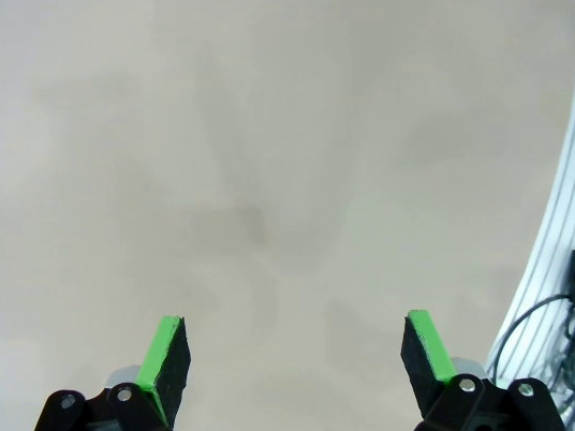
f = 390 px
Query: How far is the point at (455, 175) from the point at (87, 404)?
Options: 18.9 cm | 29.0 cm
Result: 29.0 cm
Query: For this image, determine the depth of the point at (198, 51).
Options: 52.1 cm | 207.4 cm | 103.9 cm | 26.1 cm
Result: 26.1 cm
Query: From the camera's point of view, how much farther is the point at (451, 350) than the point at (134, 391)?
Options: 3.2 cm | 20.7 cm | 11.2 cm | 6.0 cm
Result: 20.7 cm
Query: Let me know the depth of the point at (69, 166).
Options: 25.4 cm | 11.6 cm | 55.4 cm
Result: 25.4 cm
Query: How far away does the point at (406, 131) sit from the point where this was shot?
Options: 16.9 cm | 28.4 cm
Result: 28.4 cm
